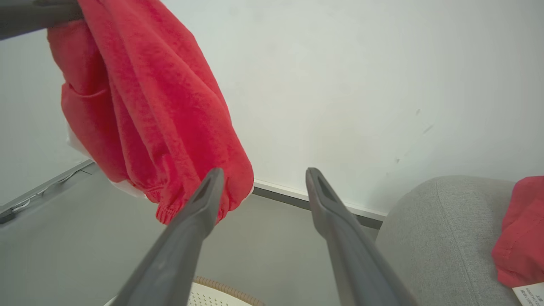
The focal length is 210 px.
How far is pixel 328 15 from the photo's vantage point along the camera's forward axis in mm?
400

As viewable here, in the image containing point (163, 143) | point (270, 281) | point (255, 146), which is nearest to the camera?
point (163, 143)

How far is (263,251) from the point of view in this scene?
593 mm

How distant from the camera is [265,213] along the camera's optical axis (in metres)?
0.70

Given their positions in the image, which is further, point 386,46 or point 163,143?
point 386,46

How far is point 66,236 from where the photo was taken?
0.62 meters

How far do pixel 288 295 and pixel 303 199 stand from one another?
27.9cm

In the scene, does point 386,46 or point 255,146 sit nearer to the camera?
point 386,46

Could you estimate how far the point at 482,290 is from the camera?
19.6 centimetres

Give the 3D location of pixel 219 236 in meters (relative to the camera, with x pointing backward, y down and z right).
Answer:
(-0.634, 0.206, -0.164)

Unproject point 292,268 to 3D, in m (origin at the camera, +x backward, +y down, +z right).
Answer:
(-0.555, 0.268, 0.055)

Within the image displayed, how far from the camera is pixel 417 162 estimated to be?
0.49m

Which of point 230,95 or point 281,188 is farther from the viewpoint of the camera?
point 281,188

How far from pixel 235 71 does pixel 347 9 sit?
29.1 centimetres

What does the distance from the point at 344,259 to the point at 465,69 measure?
0.51m

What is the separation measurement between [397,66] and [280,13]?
0.27 metres

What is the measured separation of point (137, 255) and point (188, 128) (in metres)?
0.60

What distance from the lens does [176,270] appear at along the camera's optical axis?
64 mm

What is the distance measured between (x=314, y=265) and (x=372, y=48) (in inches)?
21.19

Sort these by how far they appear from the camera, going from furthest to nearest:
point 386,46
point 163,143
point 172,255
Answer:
point 386,46, point 163,143, point 172,255

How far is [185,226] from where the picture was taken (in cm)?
7.9

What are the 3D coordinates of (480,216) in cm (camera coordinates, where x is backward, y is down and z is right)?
(-25.9, 6.2, 27.7)

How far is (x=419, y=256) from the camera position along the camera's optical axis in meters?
0.28
